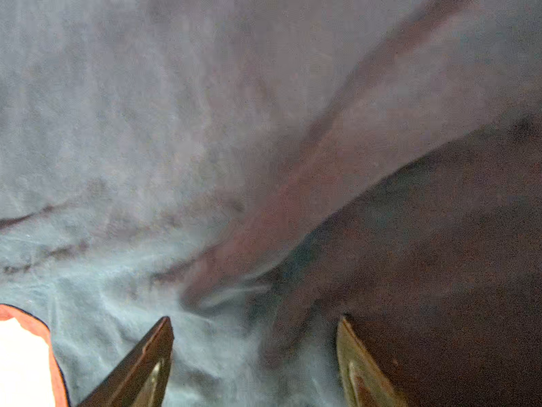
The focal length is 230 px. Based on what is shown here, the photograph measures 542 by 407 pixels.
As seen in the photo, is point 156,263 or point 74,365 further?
point 74,365

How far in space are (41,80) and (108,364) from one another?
0.556ft

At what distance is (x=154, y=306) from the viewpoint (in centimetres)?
12.3

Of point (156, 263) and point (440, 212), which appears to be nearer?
point (440, 212)

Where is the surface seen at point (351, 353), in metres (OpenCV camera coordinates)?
(0.028, 0.049, 0.084)

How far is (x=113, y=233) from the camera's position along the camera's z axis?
12.4cm

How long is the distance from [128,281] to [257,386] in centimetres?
8.7

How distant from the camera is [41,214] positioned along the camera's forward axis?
0.136 meters

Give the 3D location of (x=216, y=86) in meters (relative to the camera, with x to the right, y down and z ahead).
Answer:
(-0.025, -0.050, 0.103)

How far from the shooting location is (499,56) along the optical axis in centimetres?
8.1

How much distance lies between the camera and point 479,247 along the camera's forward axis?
87 mm

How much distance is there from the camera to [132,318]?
12.8 centimetres

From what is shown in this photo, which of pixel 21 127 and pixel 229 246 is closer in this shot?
pixel 229 246

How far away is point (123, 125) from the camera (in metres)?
0.117

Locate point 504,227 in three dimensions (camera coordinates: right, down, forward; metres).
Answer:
(0.078, 0.008, 0.085)

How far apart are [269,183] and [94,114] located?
0.353 feet

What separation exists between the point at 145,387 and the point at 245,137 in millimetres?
93

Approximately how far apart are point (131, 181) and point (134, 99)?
0.131 ft

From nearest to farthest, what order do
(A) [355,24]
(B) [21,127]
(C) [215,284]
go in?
(A) [355,24] < (C) [215,284] < (B) [21,127]

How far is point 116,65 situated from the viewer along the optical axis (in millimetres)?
114

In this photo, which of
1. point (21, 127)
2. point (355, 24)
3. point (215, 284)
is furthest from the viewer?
point (21, 127)

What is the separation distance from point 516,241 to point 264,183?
8.9 centimetres

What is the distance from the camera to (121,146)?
118 mm
